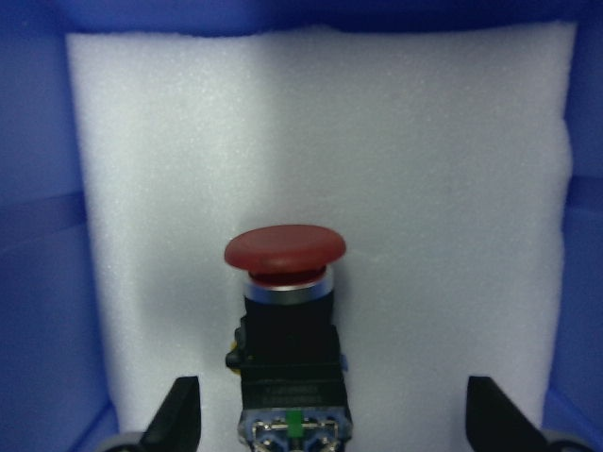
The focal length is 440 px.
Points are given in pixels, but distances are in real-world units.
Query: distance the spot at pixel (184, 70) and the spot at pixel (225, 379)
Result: ~115 millimetres
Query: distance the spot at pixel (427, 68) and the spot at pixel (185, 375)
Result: ~143 millimetres
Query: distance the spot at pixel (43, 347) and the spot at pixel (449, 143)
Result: ~148 millimetres
